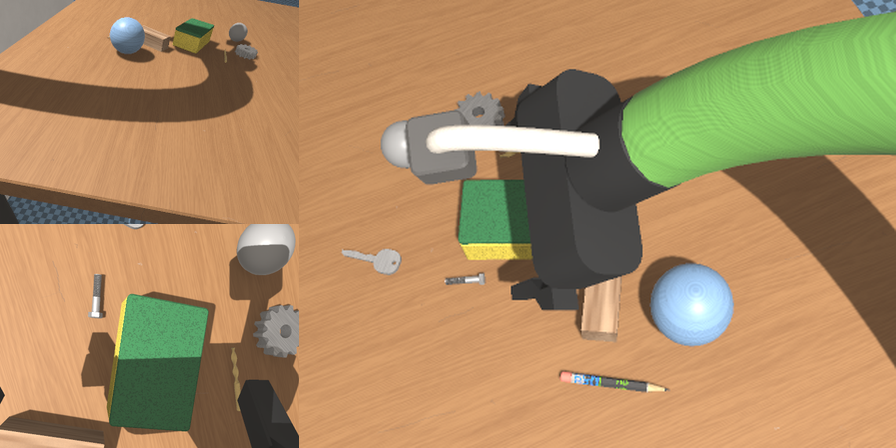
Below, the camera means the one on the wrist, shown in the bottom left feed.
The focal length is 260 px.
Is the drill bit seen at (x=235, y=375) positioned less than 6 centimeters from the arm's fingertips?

no

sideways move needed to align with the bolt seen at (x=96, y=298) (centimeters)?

2.8 centimeters left.

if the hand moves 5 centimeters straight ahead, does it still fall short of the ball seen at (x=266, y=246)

yes

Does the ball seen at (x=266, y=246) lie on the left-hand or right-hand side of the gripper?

Right, as far as I can tell.

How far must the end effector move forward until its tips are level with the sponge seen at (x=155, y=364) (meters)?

About 0.049 meters, forward only.

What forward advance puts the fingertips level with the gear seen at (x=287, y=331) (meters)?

0.110 meters from the fingertips.

